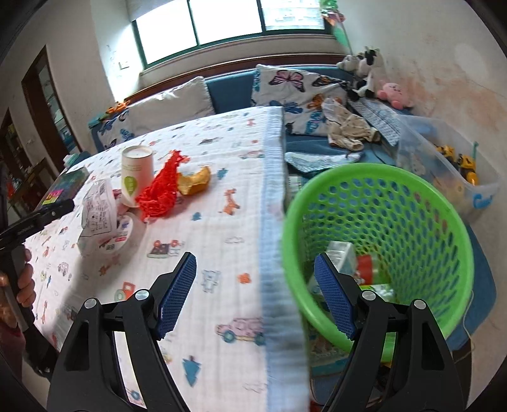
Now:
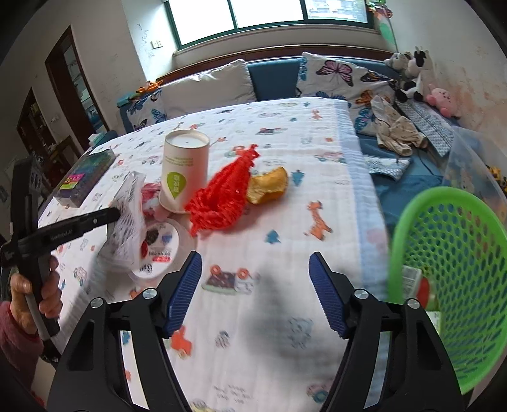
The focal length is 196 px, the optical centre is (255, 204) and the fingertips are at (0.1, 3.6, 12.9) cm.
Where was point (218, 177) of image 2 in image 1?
[157, 176]
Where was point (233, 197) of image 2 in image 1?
[165, 189]
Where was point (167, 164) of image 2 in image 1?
[123, 171]
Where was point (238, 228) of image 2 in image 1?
[174, 213]
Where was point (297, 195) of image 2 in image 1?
[219, 186]
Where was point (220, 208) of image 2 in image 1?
[158, 198]
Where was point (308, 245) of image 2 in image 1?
[220, 219]
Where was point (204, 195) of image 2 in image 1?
[148, 190]
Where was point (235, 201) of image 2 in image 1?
[167, 192]
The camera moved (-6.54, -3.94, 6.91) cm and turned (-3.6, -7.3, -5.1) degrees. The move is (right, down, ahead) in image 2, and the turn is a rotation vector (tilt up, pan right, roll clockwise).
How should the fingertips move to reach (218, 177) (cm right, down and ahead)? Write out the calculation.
Match in image 1: (157, 176)
Lens distortion: too large to triangulate
Depth ~ 20.5 cm
Right of the camera = (x - centre x) * depth / focal length = (218 - 255) * 20.5 / 196 = -3.9 cm
Down from the camera = (y - centre y) * depth / focal length = (177 - 204) * 20.5 / 196 = -2.8 cm
From the fingertips = (right, down, depth) - fingertips = (-3.9, -2.8, 20.5) - (0.1, 3.6, 12.9) = (-4.0, -6.4, 7.6) cm
Between the fingers? no
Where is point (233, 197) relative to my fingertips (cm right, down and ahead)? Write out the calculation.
Match in image 1: (165, 189)
Lens distortion: too large to triangulate
Depth ~ 19.0 cm
Right of the camera = (x - centre x) * depth / focal length = (233 - 255) * 19.0 / 196 = -2.1 cm
Down from the camera = (y - centre y) * depth / focal length = (197 - 204) * 19.0 / 196 = -0.7 cm
From the fingertips = (right, down, depth) - fingertips = (-2.1, -0.7, 19.0) - (0.1, 3.6, 12.9) = (-2.2, -4.3, 6.1) cm
Between the fingers? no
